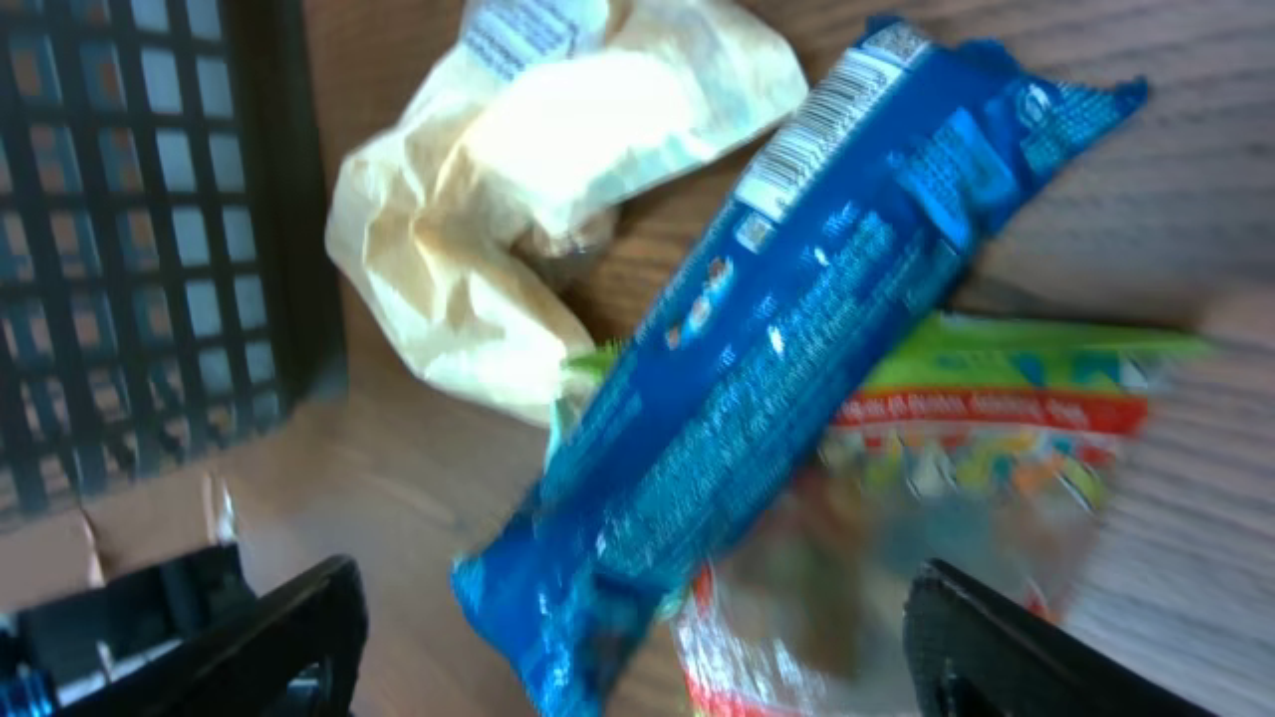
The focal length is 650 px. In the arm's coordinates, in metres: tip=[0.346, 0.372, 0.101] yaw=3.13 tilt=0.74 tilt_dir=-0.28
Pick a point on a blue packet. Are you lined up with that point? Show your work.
Blue packet: at (931, 136)
Spot straight below the gripper: (813, 469)
Error right in the picture ≈ 0.013 m
Error up in the picture ≈ 0.067 m
Picture right, in the arm's axes = (cos(yaw), sin(yaw)) = (cos(3.13), sin(3.13)) = (-1.000, 0.012)
Picture up, in the arm's axes = (-sin(yaw), cos(yaw)) = (-0.012, -1.000)
Move = error right × picture right + error up × picture up = 0.013 × (-1.000, 0.012) + 0.067 × (-0.012, -1.000) = (-0.014, -0.067) m
Target = tip + move = (0.346, 0.372) + (-0.014, -0.067) = (0.332, 0.305) m
Distance to move = √((-0.014)² + (-0.067)²) = 0.068 m
Lined up (within 0.02 m)? 0.068 ≥ 0.02, so no
